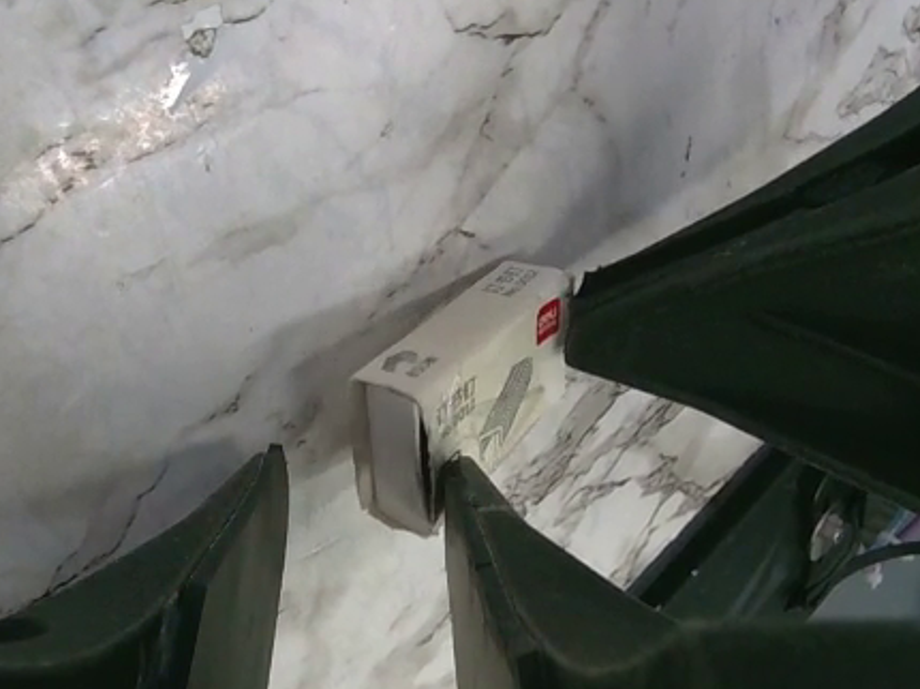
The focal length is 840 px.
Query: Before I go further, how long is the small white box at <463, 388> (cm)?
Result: It's about 6.1 centimeters long.
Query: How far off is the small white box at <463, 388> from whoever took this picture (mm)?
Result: Approximately 152 millimeters.
